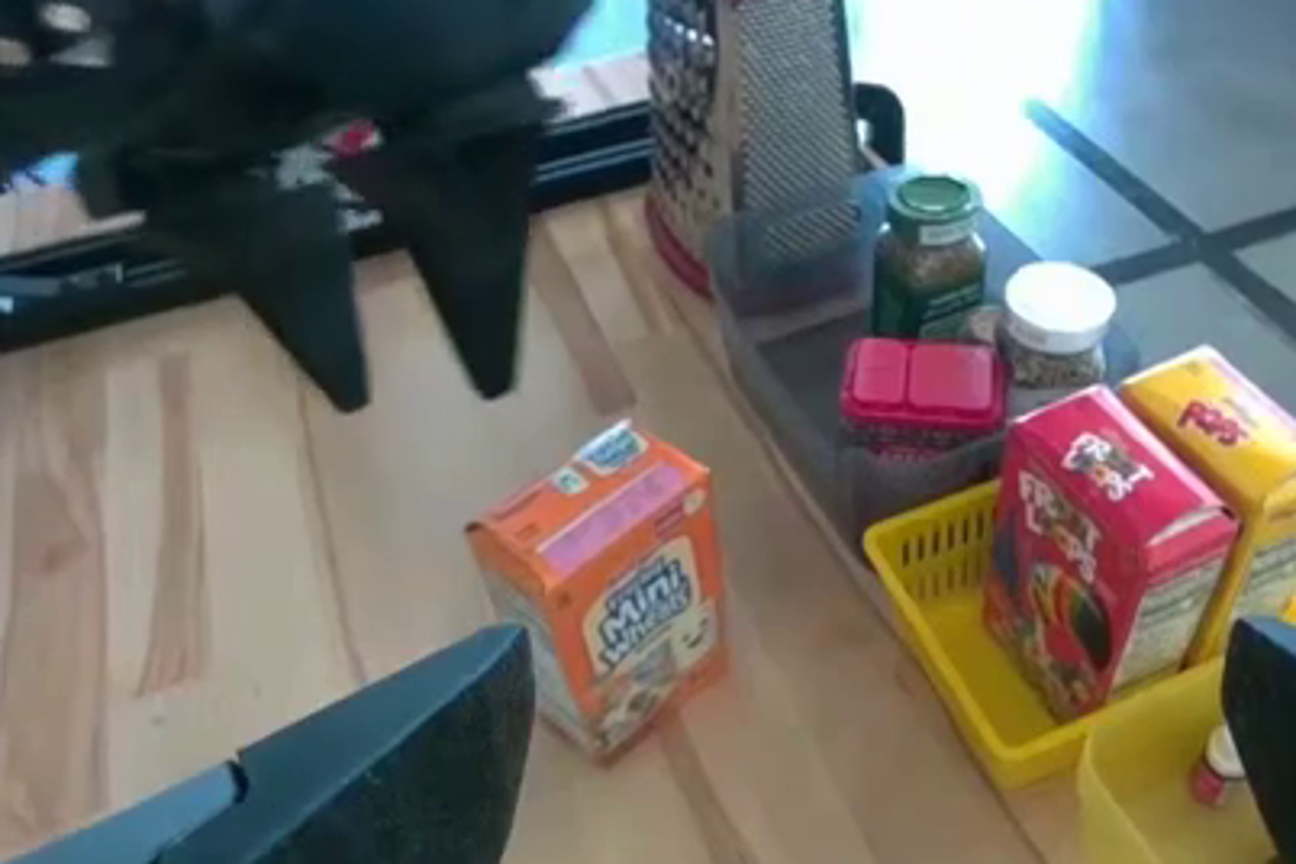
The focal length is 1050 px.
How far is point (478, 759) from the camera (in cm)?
9.0
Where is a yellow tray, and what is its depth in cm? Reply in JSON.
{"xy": [930, 543], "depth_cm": 43.1}
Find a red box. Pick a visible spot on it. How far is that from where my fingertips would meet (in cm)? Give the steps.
Where the fingertips would meet: at (906, 678), depth ≈ 10.9 cm
Red box: at (1117, 527), depth ≈ 33.2 cm
Forward = object depth − fingertip depth = 33.2 − 10.9 = 22.3 cm
Right of the fingertips ≈ 8.8 cm
Down from the fingertips ≈ -1.0 cm
Total distance = √(forward² + right² + down²) = √(22.3² + 8.8² + (-1.0)²) = 24.0 cm
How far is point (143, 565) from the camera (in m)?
0.488
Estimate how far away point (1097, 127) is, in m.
2.397
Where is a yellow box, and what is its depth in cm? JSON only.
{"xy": [1275, 472], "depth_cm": 33.8}
